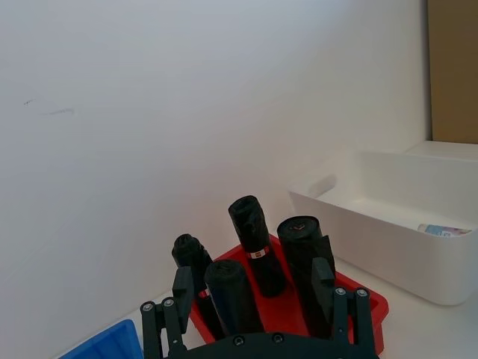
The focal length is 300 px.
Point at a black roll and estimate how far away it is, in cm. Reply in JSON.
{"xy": [246, 213], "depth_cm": 39.2}
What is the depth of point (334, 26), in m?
0.625
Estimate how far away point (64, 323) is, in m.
0.460
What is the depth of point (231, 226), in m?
0.584
